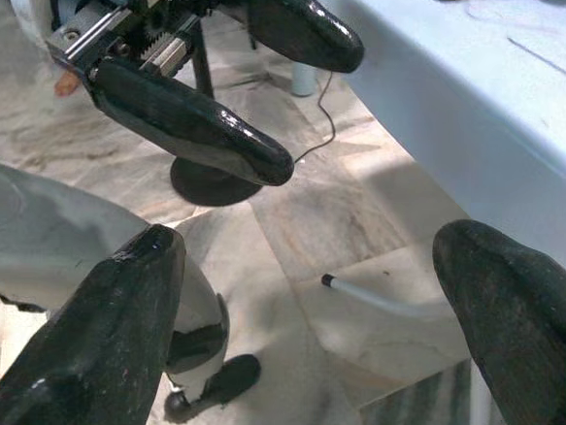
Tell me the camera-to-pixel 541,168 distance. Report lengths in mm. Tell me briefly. 112 millimeters or so.
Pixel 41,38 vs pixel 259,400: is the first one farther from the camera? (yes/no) No.
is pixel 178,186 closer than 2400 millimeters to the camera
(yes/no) Yes.
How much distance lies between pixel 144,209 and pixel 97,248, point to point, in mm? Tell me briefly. They're about 841 millimeters apart.
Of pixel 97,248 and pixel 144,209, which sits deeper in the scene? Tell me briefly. That's pixel 144,209.
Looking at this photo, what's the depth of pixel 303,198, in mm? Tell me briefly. 1103 millimeters or so.
